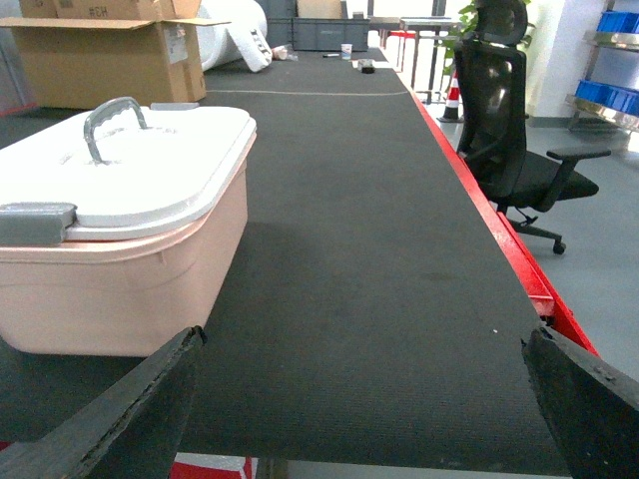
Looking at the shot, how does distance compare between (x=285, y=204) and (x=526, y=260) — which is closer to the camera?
(x=526, y=260)

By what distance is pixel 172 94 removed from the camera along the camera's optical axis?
119.2cm

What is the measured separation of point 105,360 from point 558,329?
1.555 feet

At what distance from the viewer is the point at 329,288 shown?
18.72 inches

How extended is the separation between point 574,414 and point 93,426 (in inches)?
3.66

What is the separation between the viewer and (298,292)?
469mm

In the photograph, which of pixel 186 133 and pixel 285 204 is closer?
pixel 186 133

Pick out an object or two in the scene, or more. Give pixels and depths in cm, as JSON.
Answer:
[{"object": "black office chair", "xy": [515, 140], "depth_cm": 156.5}]

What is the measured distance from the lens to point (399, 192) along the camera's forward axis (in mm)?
728

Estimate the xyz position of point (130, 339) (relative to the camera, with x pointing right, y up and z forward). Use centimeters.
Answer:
(-17.0, -8.0, 34.9)

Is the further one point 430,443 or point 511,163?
point 511,163

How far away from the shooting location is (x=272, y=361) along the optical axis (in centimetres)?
38.3

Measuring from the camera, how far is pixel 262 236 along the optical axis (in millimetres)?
581

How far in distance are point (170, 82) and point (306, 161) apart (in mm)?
601

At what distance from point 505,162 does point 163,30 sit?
1331mm

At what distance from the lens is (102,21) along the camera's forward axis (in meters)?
1.09

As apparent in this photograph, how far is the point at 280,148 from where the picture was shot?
93.4 centimetres

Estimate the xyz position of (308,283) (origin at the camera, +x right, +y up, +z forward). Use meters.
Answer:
(-0.021, -0.043, 0.485)
